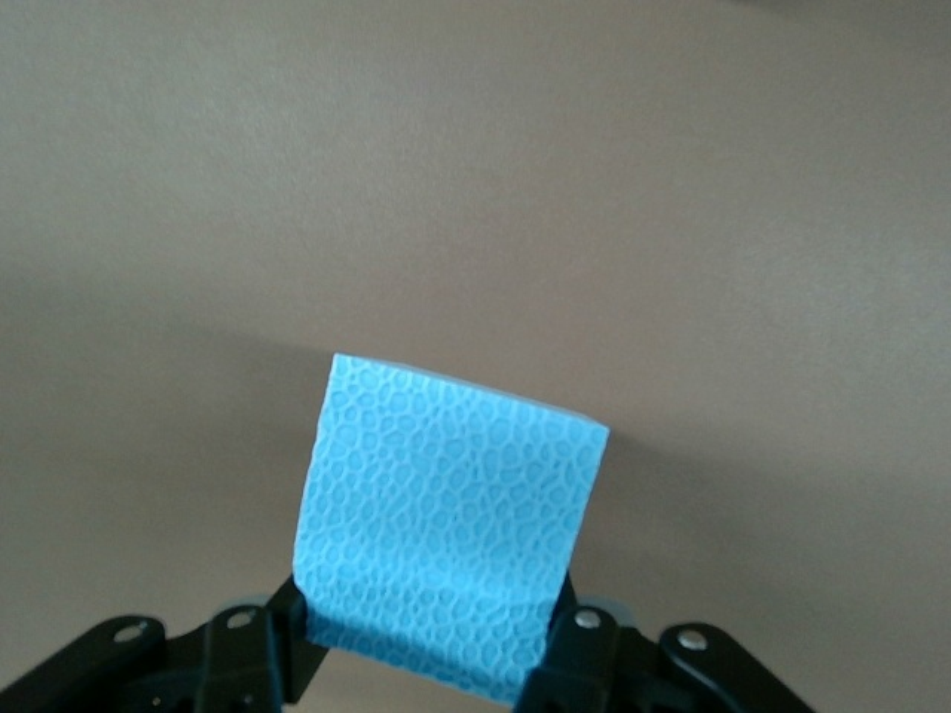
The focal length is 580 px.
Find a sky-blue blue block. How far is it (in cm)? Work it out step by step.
Location: (448, 490)
Endpoints: (391, 663), (474, 385)
Size in pixels = √((474 - 391)² + (663 - 385)²) = 290 px
True size ≈ 6.0 cm
Depth = focal length × true size / size in pixels = 580 × 6.0 / 290 = 12.0 cm
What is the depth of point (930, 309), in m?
0.199
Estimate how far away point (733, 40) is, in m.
0.192
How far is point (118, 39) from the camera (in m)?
0.196
